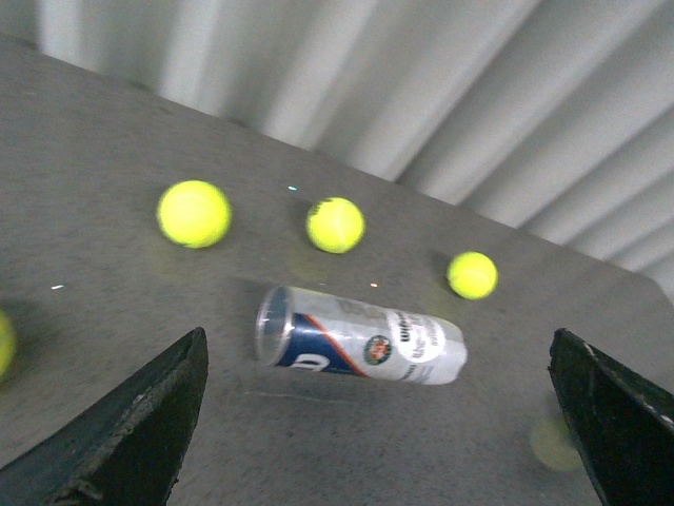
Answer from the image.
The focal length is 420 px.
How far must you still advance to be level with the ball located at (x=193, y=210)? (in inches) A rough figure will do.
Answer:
11 inches
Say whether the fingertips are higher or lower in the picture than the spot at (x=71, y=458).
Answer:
higher
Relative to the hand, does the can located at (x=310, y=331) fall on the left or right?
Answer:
left
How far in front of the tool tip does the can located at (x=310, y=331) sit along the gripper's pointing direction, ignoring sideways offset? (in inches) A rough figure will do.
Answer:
8 inches
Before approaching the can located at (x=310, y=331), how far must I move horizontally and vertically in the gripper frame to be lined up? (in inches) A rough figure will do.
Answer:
1 inch to the left, 6 inches down
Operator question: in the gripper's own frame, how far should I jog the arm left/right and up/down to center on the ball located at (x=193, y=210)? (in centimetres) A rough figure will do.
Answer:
14 centimetres to the left, 9 centimetres down
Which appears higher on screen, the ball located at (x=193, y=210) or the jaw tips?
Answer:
the ball located at (x=193, y=210)
